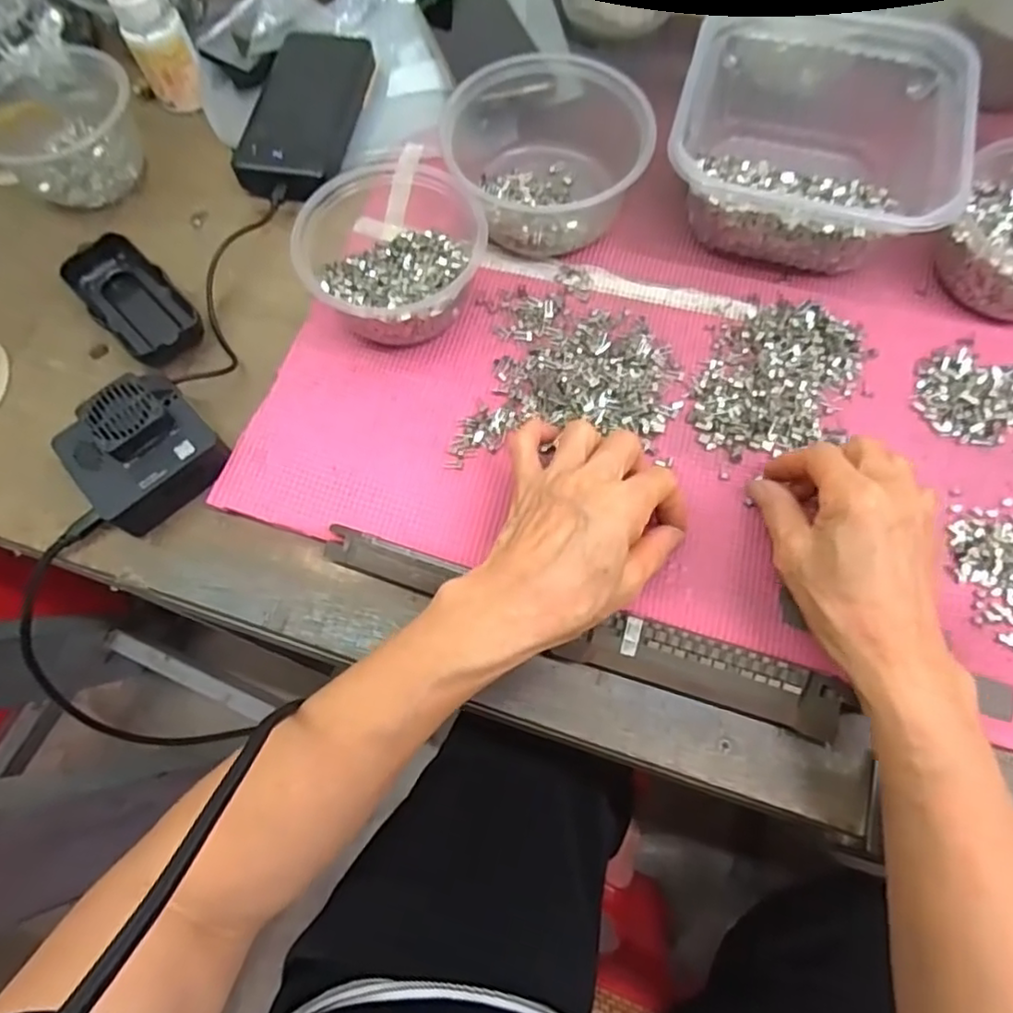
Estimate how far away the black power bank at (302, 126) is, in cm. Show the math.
Opposite edges: (328, 34), (270, 197)
Real span: about 13.5 cm
Apparent span = sqrt((328 - 270)^2 + (197 - 34)^2) = 173 px
Focal length: about 640 px
Distance = focal length * real span / apparent span = 640 * 13.5 / 173 = 49.9 cm
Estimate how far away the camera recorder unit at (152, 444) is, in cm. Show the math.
Opposite edges: (81, 493), (194, 409)
Real span: about 8.6 cm
Apparent span = sqrt((194 - 81)^2 + (493 - 409)^2) = 141 px
Distance = focal length * real span / apparent span = 640 * 8.6 / 141 = 39.0 cm
